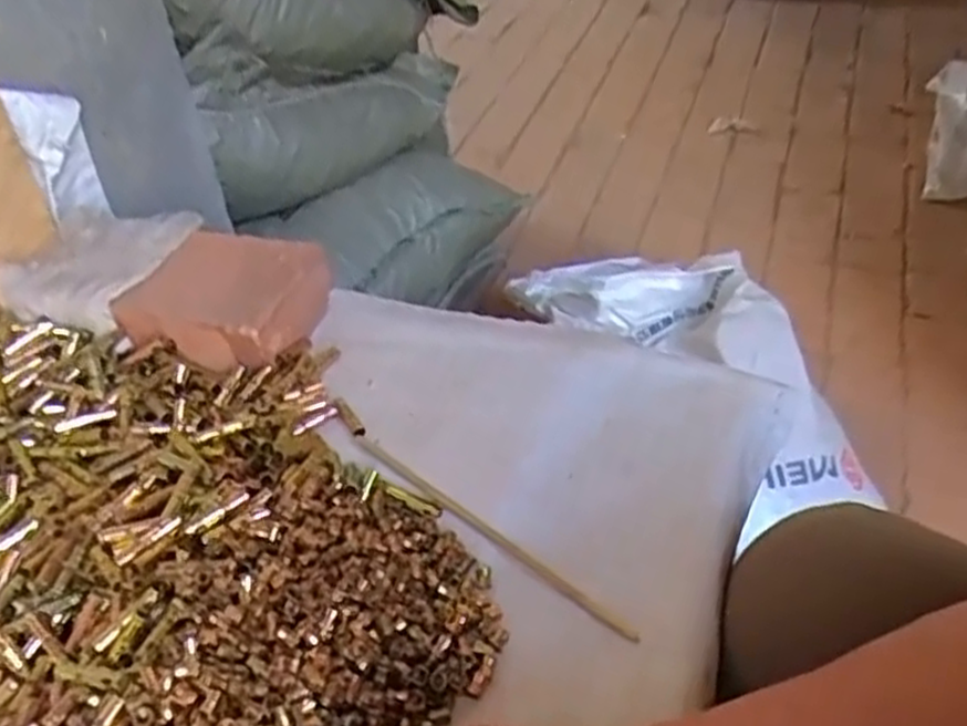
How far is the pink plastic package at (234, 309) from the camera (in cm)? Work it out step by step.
Opposite edges: (115, 299), (318, 324)
True size ≈ 15.6 cm
Apparent size = sqrt((318 - 115)^2 + (324 - 299)^2) = 205 px
Focal length ≈ 860 px
Depth = focal length * true size / apparent size = 860 * 15.6 / 205 = 65.4 cm
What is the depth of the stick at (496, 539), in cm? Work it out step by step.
Opposite edges: (354, 436), (640, 640)
True size ≈ 20.8 cm
Apparent size = sqrt((640 - 354)^2 + (640 - 436)^2) = 351 px
Depth = focal length * true size / apparent size = 860 * 20.8 / 351 = 51.0 cm
